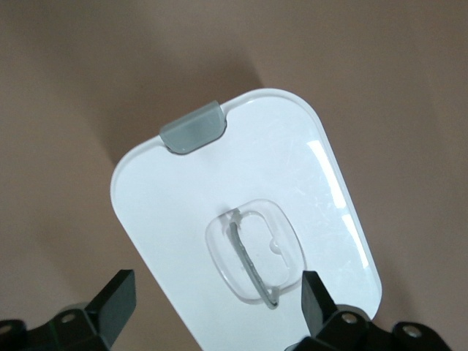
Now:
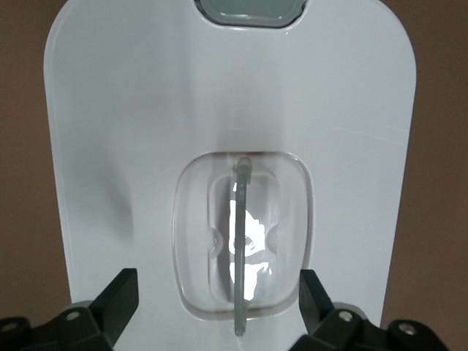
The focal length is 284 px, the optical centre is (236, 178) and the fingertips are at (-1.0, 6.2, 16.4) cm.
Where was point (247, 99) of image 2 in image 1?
[220, 182]
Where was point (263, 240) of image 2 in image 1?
[269, 250]
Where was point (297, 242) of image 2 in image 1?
[291, 241]
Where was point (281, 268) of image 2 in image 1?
[289, 259]
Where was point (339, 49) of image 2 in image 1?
[258, 130]
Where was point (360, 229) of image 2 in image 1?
[327, 220]
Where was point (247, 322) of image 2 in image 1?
[280, 298]
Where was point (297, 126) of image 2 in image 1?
[256, 182]
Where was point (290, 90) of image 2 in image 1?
[241, 166]
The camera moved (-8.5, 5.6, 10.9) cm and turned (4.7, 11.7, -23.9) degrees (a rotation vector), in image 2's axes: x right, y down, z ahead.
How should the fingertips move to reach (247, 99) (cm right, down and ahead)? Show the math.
In image 1: (220, 182)
Lens distortion: small
Corrected for the turn = (220, 182) rotated by (-4.7, -11.7, 23.9) degrees = (157, 186)
Shift in x = 157 - 247 = -90 px
Pixels from centre = 157 - 236 = -79 px
Depth = (focal length * move right - pixels from centre * move ahead) / shift = (284 * (-8.5) - (-79) * 10.9) / (-90) = (-2414 - (-861.1)) / (-90) = -1552.9 / (-90) = 17.3 cm
Right of the camera = (x - centre x) * depth / focal length = (247 - 236) * 17.3 / 284 = 0.7 cm
Down from the camera = (y - centre y) * depth / focal length = (99 - 178) * 17.3 / 284 = -4.8 cm
From the fingertips = (right, down, depth) - fingertips = (0.7, -4.8, 17.3) - (-1.0, 6.2, 16.4) = (1.7, -11.0, 0.9) cm
If I closed now, would that point be between the fingertips? no
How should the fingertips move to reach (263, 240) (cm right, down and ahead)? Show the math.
In image 1: (269, 250)
Lens distortion: small
Corrected for the turn = (269, 250) rotated by (-4.7, -11.7, 23.9) degrees = (174, 271)
Shift in x = 174 - 263 = -89 px
Pixels from centre = 174 - 236 = -62 px
Depth = (focal length * move right - pixels from centre * move ahead) / shift = (284 * (-8.5) - (-62) * 10.9) / (-89) = (-2414 - (-675.8)) / (-89) = -1738.2 / (-89) = 19.5 cm
Right of the camera = (x - centre x) * depth / focal length = (263 - 236) * 19.5 / 284 = 1.9 cm
Down from the camera = (y - centre y) * depth / focal length = (240 - 178) * 19.5 / 284 = 4.3 cm
From the fingertips = (right, down, depth) - fingertips = (1.9, 4.3, 19.5) - (-1.0, 6.2, 16.4) = (2.9, -1.9, 3.1) cm
If I closed now, would that point be between the fingertips? no
